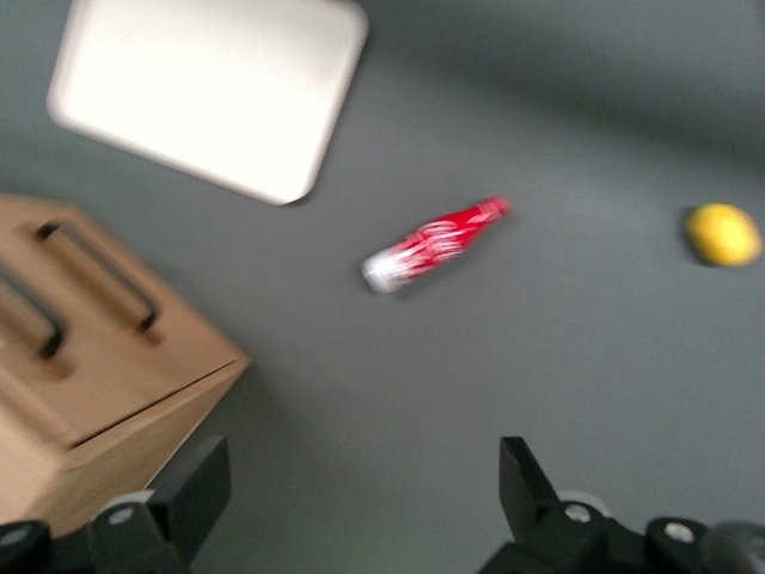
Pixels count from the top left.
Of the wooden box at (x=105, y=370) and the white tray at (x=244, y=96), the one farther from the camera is the white tray.
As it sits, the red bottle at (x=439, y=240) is 4.1 cm tall.
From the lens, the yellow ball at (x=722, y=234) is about 56.4 cm away.
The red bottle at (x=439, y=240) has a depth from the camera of 57.7 cm.
